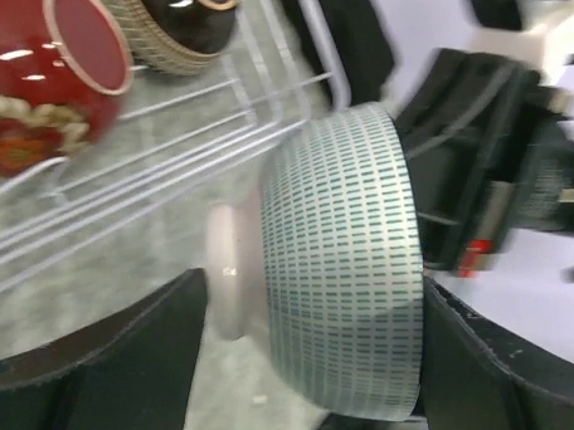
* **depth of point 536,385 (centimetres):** 6.5
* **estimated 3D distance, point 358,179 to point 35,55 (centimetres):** 17.6
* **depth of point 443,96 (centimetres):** 21.8
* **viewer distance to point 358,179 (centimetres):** 13.4
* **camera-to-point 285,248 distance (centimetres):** 14.0
